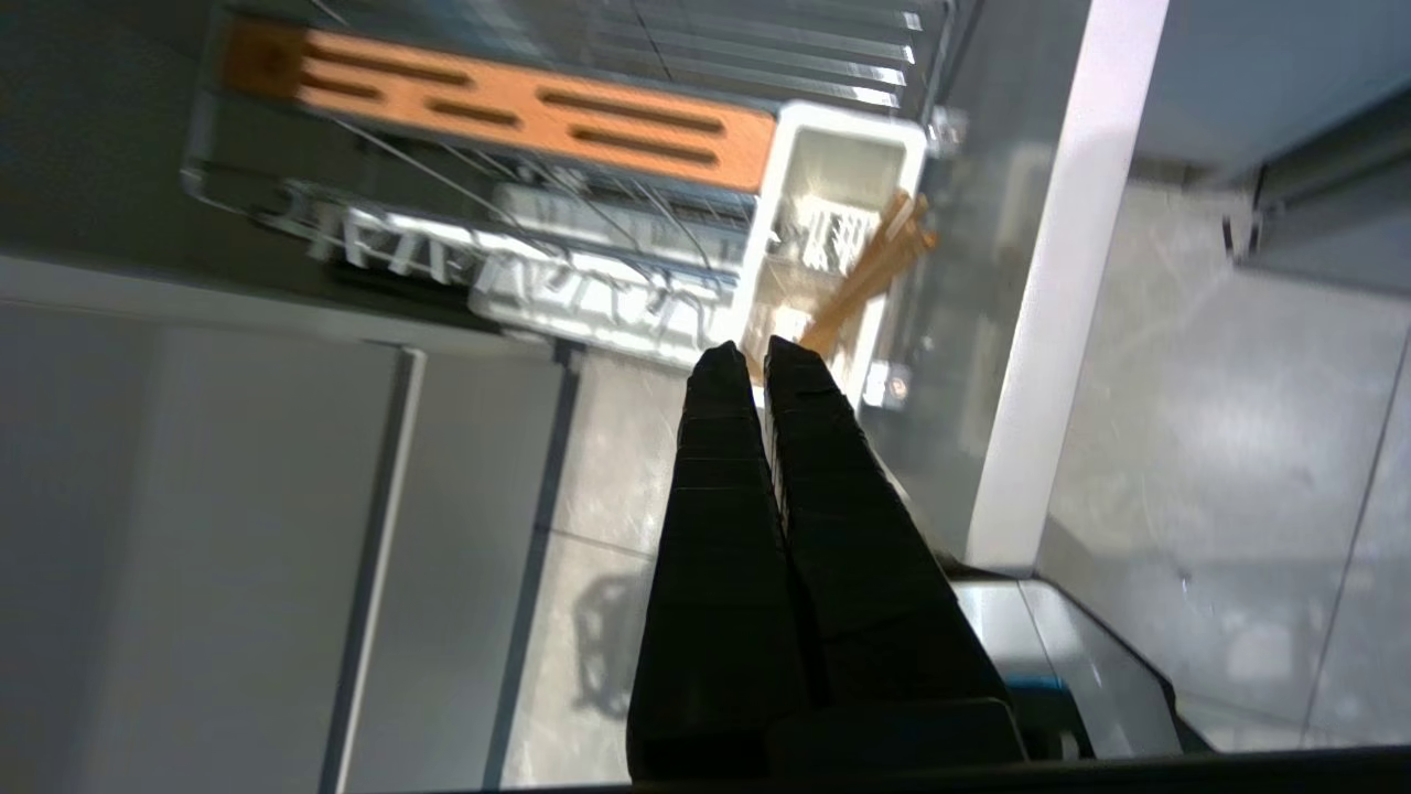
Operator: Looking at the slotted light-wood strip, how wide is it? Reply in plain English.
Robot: Something like 0.04 m.
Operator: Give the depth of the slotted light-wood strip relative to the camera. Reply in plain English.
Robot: 0.40 m, roughly.
